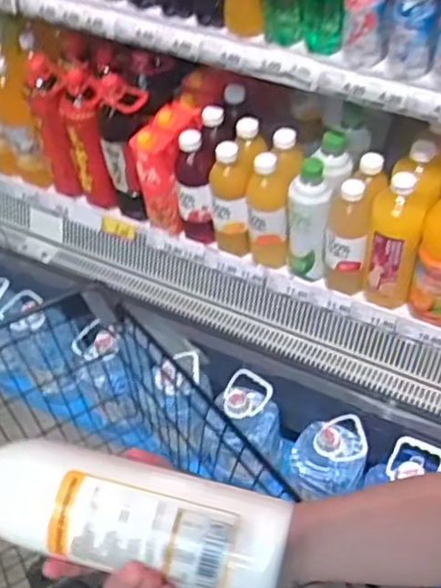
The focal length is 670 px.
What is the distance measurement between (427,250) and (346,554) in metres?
0.76

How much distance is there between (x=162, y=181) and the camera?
1.35m

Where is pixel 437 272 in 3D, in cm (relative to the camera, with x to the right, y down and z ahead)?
(36.6, -3.6, 110.8)

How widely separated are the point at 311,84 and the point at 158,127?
0.35 metres

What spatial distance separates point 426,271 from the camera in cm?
111.9

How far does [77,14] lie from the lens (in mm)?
1291

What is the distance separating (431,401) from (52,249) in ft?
2.99

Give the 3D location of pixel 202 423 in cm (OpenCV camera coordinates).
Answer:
(-3.1, 22.4, 113.8)

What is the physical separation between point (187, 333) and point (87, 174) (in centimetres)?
41.3

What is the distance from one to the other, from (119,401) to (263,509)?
645mm

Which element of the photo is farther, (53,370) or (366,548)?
(53,370)

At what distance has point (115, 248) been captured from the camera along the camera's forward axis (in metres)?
1.50

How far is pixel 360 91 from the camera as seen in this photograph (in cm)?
105.9

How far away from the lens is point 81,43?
1418 mm

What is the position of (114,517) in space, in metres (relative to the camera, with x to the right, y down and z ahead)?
(-0.073, 0.155, 0.456)

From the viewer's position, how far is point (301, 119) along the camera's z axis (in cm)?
147.7

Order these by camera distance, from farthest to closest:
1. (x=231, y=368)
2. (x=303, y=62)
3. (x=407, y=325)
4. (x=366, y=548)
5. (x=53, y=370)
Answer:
(x=231, y=368) → (x=407, y=325) → (x=303, y=62) → (x=53, y=370) → (x=366, y=548)

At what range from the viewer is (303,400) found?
1254 millimetres

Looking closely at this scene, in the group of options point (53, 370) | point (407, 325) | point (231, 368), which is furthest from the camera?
point (231, 368)

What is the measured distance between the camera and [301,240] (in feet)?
4.07

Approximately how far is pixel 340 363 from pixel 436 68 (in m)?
0.54

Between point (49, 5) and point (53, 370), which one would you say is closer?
point (53, 370)
